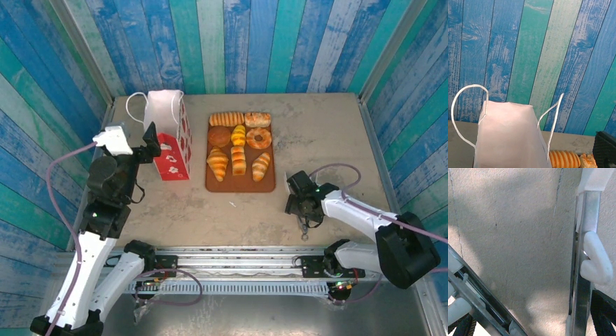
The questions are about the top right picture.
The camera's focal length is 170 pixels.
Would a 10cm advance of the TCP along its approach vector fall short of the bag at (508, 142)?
Yes
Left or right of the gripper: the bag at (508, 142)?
Left
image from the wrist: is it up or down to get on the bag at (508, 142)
Down
